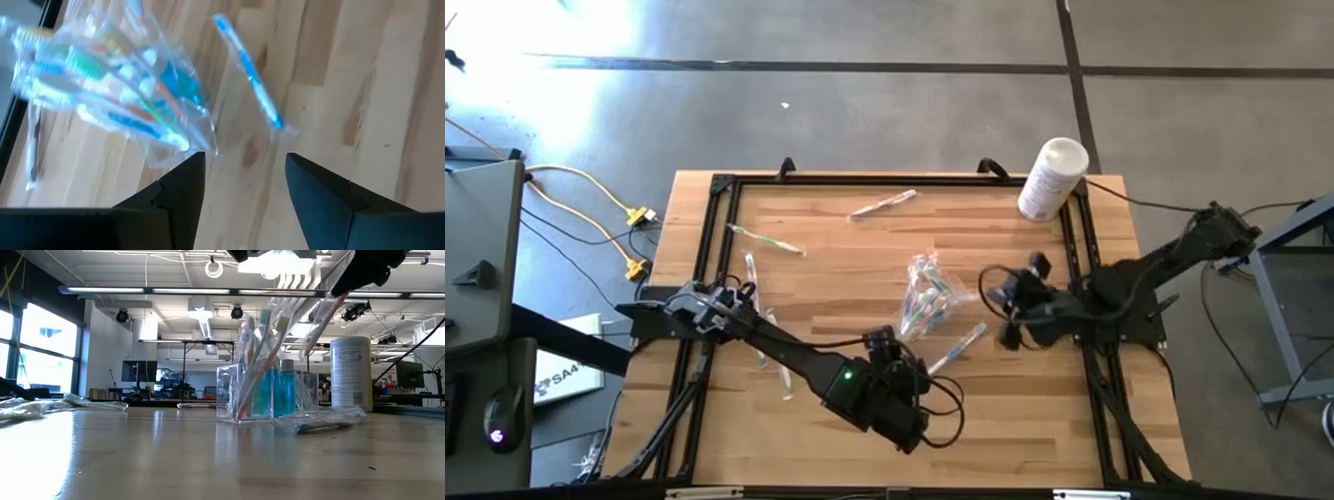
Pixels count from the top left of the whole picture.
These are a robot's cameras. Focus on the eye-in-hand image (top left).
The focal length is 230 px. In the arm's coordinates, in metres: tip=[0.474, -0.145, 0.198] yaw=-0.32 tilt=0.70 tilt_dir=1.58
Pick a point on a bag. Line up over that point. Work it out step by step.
Bag: pixel (119, 82)
Spot straight below the gripper: (271, 185)
Error right in the picture: about -0.117 m
Error up in the picture: about 0.082 m
Picture right, in the arm's axes = (cos(yaw), sin(yaw)) = (cos(-0.32), sin(-0.32)) = (0.949, -0.315)
Picture up, in the arm's axes = (-sin(yaw), cos(yaw)) = (0.315, 0.949)
Move = error right * picture right + error up * picture up = -0.117 * (0.949, -0.315) + 0.082 * (0.315, 0.949) = (-0.085, 0.115) m
Target = tip + move = (0.474, -0.145) + (-0.085, 0.115) = (0.389, -0.030) m
Length of the move = sqrt((-0.085)^2 + 0.115^2) = 0.143 m
Lined up already (within 0.02 m)? 0.143 >= 0.02, so no
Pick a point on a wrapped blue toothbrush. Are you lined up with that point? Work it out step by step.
Wrapped blue toothbrush: pixel (251, 79)
Spot straight below the gripper: (271, 185)
Error right in the picture: about -0.016 m
Error up in the picture: about 0.135 m
Picture right, in the arm's axes = (cos(yaw), sin(yaw)) = (cos(-0.32), sin(-0.32)) = (0.949, -0.315)
Picture up, in the arm's axes = (-sin(yaw), cos(yaw)) = (0.315, 0.949)
Move = error right * picture right + error up * picture up = -0.016 * (0.949, -0.315) + 0.135 * (0.315, 0.949) = (0.027, 0.133) m
Target = tip + move = (0.474, -0.145) + (0.027, 0.133) = (0.501, -0.012) m
Length of the move = sqrt(0.027^2 + 0.133^2) = 0.136 m
Lined up (within 0.02 m)? 0.136 >= 0.02, so no
